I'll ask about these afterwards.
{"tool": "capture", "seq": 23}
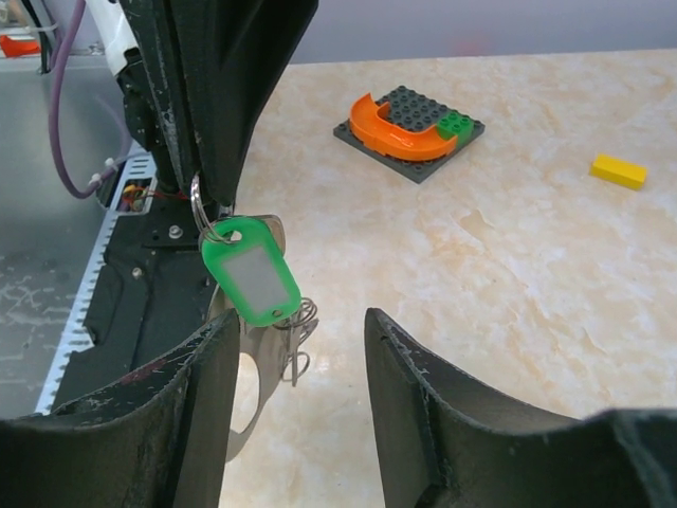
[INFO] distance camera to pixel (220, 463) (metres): 0.115
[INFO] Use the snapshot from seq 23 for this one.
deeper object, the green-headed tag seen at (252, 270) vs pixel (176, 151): green-headed tag seen at (252, 270)
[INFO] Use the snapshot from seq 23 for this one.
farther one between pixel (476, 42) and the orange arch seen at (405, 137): pixel (476, 42)
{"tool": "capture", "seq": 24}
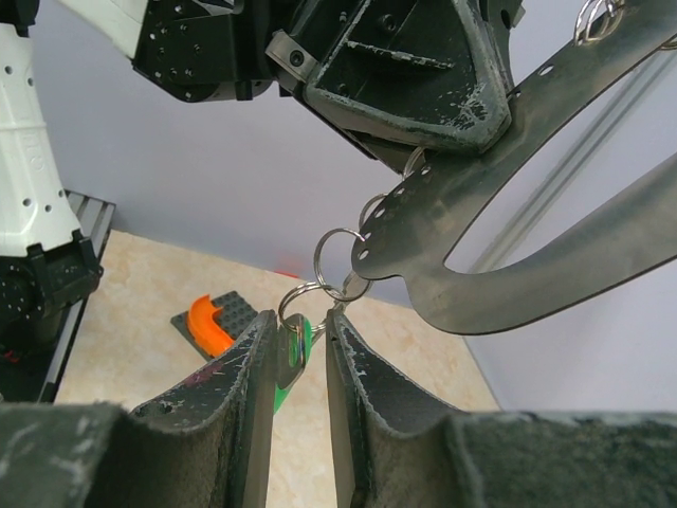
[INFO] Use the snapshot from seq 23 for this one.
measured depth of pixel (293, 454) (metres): 0.321
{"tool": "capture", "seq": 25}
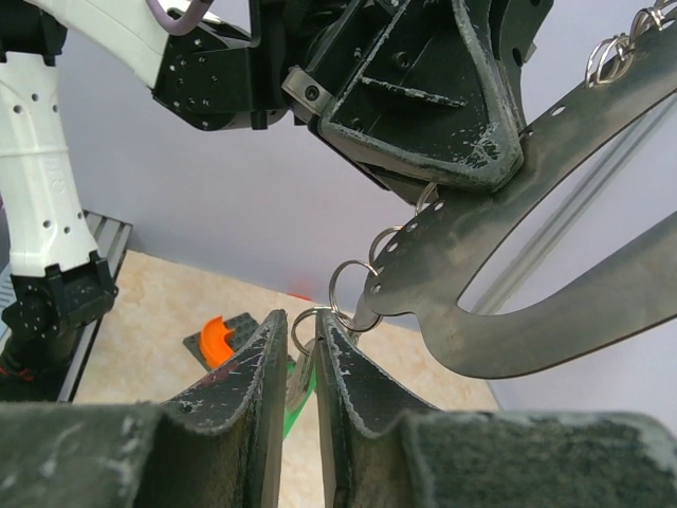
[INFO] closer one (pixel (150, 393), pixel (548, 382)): pixel (150, 393)
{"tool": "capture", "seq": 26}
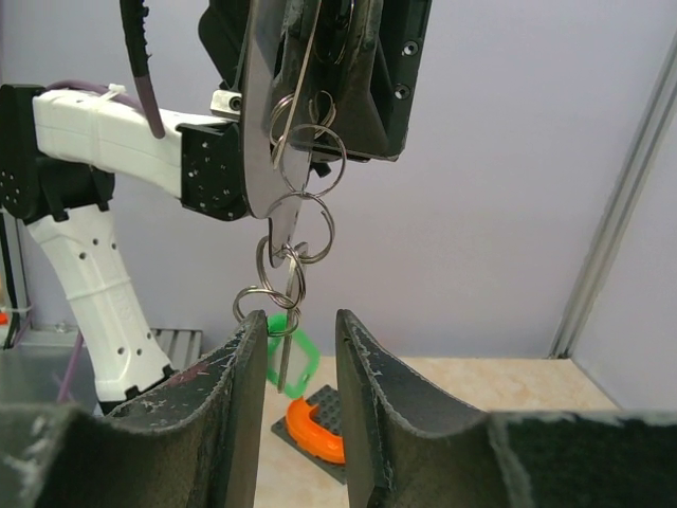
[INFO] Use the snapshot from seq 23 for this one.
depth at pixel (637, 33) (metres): 0.715
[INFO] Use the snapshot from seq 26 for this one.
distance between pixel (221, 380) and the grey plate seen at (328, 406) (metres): 0.616
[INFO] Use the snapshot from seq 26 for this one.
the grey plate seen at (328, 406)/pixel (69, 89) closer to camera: pixel (69, 89)
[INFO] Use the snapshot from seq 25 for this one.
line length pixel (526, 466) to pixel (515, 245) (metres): 0.967
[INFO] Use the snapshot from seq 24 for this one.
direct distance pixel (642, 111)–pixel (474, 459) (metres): 0.943
